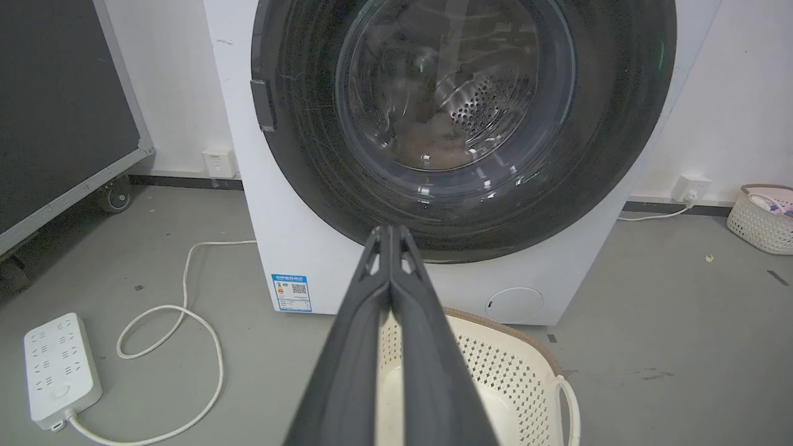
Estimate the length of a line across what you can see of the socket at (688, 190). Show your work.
True span ≈ 10.2 cm
Opposite edges: (683, 201), (697, 174)
Span in the image = √((697 - 683)² + (201 - 174)²) = 30 px
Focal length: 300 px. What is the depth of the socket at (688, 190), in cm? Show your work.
Distance from the camera = focal length · true span / span in the image = 300 · 10.2 / 30 = 102.0 cm
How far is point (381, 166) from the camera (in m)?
0.481
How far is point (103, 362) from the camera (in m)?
0.564
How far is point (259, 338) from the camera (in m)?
0.623
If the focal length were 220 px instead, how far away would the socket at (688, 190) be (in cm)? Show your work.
Distance from the camera = focal length · true span / span in the image = 220 · 10.2 / 30 = 74.8 cm
